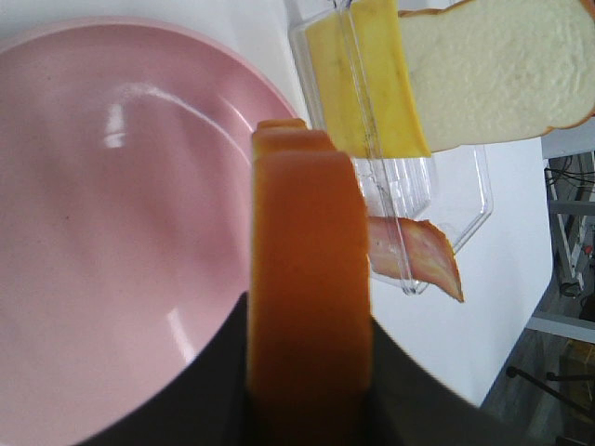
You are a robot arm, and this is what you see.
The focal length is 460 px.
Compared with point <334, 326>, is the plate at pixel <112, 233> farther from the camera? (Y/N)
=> Y
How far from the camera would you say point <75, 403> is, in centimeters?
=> 19.3cm
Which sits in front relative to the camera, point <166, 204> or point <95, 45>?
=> point <95, 45>
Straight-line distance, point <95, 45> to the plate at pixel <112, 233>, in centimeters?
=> 7.9cm
